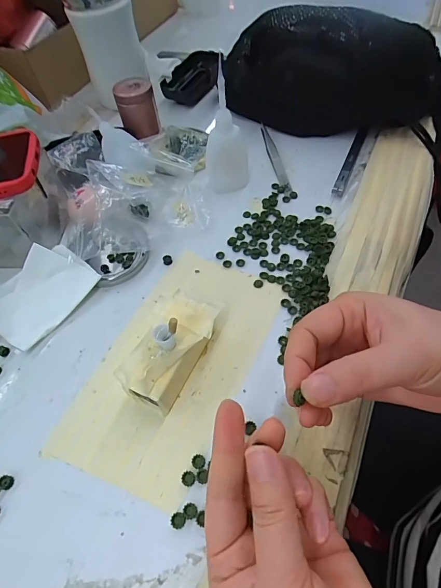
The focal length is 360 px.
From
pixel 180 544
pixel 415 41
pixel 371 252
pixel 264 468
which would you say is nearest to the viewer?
pixel 264 468

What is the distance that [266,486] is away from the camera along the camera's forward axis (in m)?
0.159

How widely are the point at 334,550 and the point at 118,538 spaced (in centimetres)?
13.0

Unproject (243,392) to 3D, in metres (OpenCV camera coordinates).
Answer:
(0.017, 0.073, 0.265)

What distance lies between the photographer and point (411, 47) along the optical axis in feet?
1.186

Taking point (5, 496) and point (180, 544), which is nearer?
point (180, 544)

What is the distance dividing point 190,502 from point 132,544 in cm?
4.2

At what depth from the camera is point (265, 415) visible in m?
0.256

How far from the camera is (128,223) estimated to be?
14.25 inches

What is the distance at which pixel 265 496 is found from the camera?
6.20 inches

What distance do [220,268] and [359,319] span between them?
155 millimetres

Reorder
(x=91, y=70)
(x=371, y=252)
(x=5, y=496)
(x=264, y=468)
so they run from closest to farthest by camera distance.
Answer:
(x=264, y=468) < (x=5, y=496) < (x=371, y=252) < (x=91, y=70)

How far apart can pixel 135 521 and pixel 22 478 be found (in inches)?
3.37

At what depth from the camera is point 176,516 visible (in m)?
0.222

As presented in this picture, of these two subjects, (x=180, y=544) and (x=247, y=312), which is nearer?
(x=180, y=544)

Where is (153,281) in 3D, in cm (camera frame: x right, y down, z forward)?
(-6.1, -1.2, 32.8)

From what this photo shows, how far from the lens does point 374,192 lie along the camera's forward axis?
1.183ft

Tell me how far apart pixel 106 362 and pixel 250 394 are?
0.118 m

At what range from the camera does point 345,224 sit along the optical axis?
1.126ft

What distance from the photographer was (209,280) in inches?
12.84

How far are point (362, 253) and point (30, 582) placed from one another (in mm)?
334

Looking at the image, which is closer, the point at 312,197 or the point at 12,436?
the point at 12,436

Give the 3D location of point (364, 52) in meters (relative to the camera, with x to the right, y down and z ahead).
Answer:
(0.148, -0.248, 0.368)
